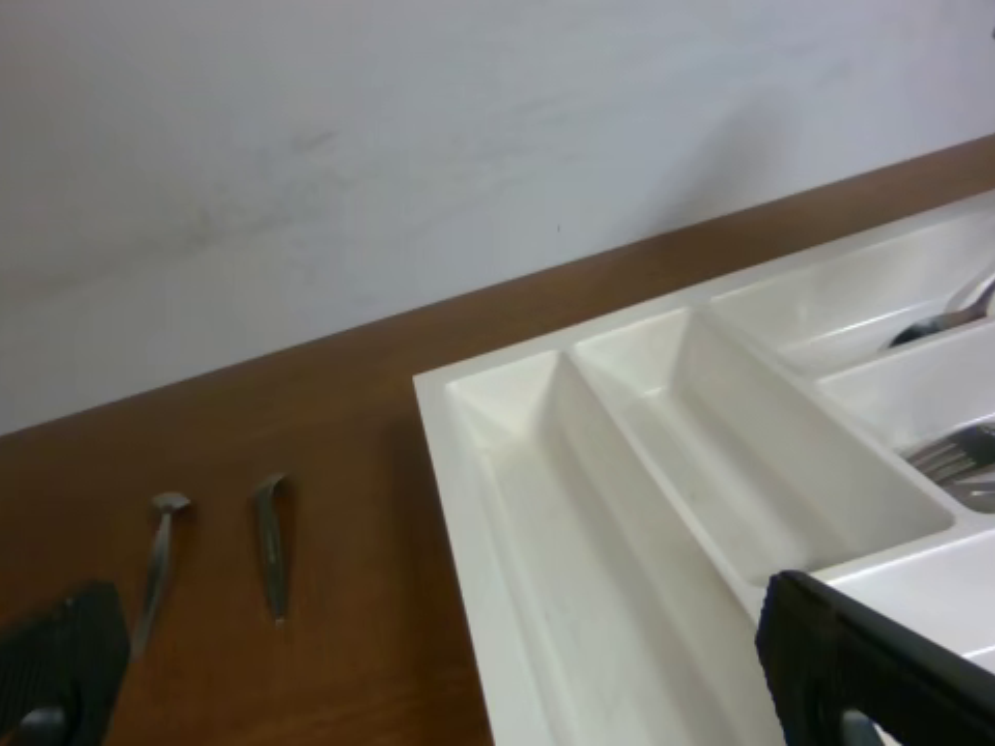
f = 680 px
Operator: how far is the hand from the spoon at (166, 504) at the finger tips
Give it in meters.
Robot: Something like 0.404 m.
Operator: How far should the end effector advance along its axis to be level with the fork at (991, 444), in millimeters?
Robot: That'd be 182 mm.
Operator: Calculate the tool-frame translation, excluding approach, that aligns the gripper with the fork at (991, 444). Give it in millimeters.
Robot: Move 242 mm right and 86 mm down.
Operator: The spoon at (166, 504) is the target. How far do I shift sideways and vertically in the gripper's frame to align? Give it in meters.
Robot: Shift 0.189 m left and 0.204 m down.
